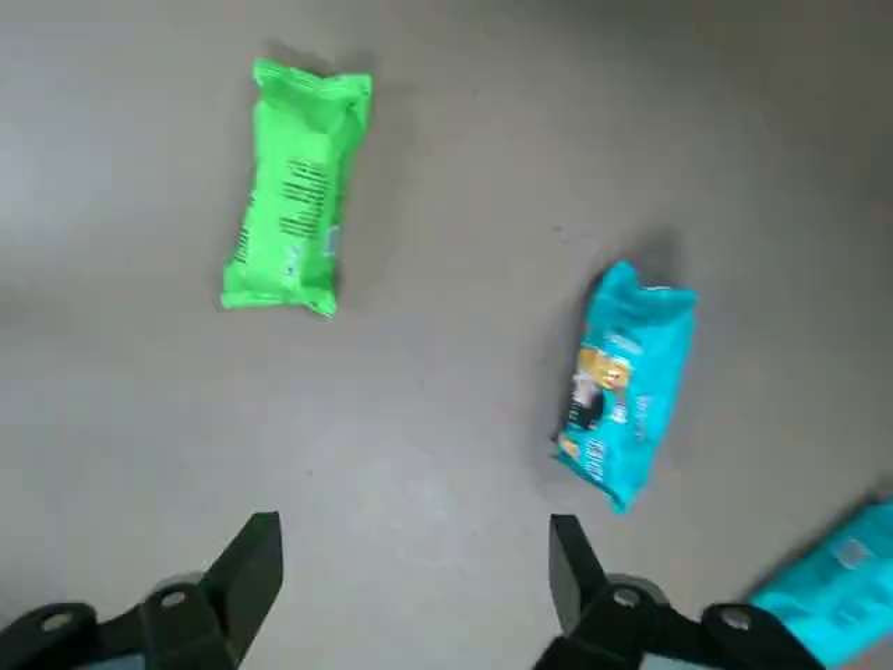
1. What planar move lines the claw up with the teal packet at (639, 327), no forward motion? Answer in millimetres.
Right by 100 millimetres, then up by 47 millimetres
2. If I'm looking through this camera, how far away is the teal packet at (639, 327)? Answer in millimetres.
258 millimetres
